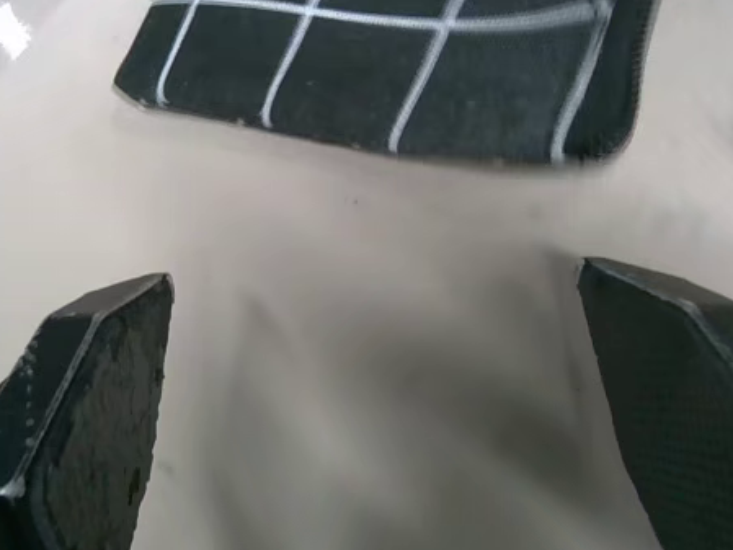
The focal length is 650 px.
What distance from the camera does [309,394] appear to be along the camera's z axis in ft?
0.410

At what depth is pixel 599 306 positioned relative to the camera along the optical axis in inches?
3.81

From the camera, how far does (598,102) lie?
0.368 feet

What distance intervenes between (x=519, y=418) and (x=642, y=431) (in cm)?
2.5

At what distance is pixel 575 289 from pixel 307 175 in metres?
0.063

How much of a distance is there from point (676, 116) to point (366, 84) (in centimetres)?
5.9

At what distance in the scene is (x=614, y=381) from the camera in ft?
0.302

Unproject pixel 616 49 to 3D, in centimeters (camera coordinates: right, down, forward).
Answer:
(4.3, -3.9, 11.3)

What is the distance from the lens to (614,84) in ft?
0.369

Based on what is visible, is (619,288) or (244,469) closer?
(619,288)

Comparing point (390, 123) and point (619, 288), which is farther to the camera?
point (390, 123)

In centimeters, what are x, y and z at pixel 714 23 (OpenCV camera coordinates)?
(6.0, -4.4, 11.4)

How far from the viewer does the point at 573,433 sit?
10.3cm

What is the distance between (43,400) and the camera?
0.061 m

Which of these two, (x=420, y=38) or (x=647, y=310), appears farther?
(x=420, y=38)

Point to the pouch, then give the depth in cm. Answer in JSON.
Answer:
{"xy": [407, 15], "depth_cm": 13.4}

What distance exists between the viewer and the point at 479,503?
105mm

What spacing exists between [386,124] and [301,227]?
0.028m
